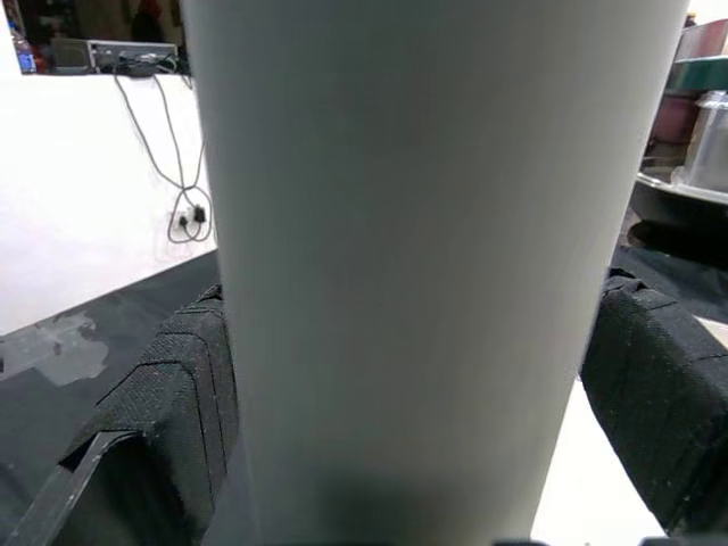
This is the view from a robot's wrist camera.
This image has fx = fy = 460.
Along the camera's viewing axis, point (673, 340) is 69 mm out.
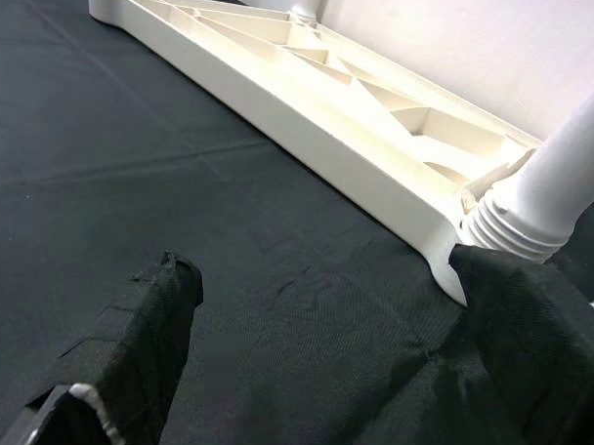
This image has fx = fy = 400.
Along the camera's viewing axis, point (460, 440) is 172 mm out.
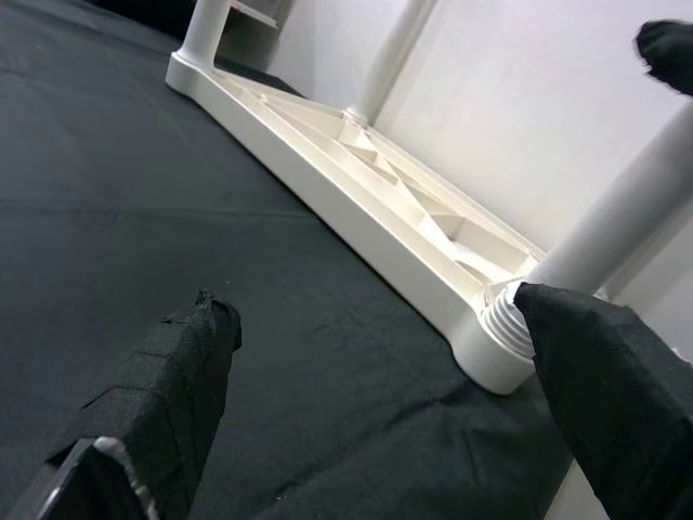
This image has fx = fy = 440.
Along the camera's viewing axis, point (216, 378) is 87 mm out.
